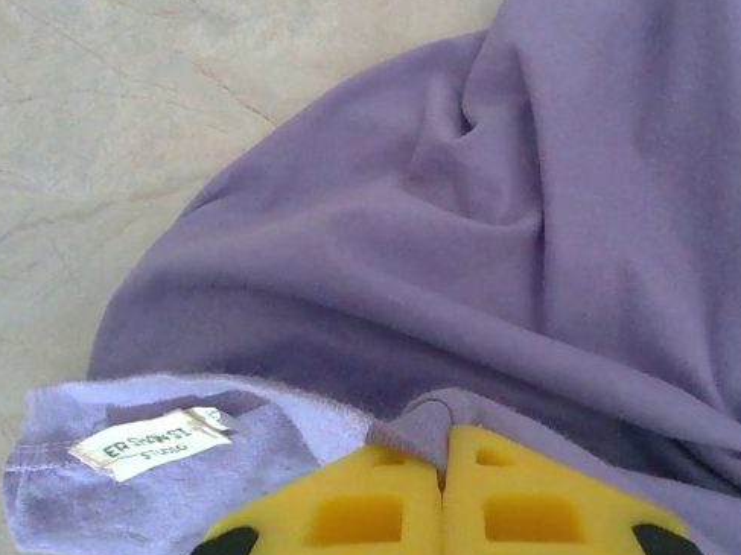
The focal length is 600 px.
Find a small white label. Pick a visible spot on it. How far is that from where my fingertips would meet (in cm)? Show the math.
Where the fingertips would meet: at (443, 462), depth ≈ 9.3 cm
Small white label: at (124, 450), depth ≈ 16.0 cm
Forward = object depth - fingertip depth = 16.0 - 9.3 = 6.7 cm
Right of the fingertips ≈ -8.6 cm
Down from the fingertips ≈ 2.3 cm
Straight-line distance = √(forward² + right² + down²) = √(6.7² + (-8.6)² + 2.3²) = 11.1 cm
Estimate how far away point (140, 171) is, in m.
0.23
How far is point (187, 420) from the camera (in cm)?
15.7
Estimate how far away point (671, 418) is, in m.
0.18
